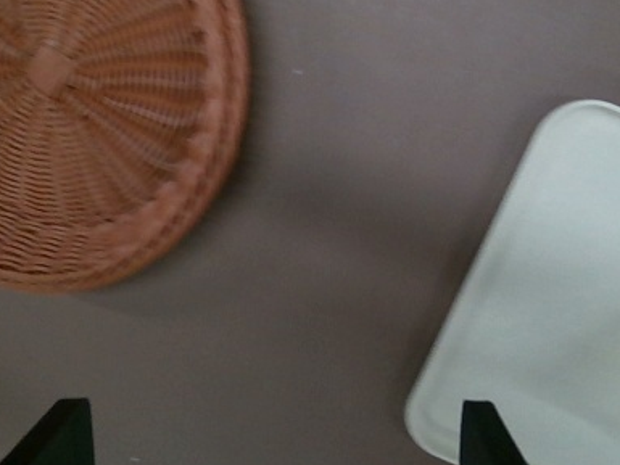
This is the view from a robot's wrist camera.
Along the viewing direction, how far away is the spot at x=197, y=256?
45.5 cm.
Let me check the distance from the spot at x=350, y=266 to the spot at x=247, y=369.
11.3 cm.
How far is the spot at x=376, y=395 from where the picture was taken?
45.5 cm.
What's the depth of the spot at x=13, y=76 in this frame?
43.7 cm.
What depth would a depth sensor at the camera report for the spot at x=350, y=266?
43.6 cm.
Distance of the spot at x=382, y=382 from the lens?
45.2 cm.
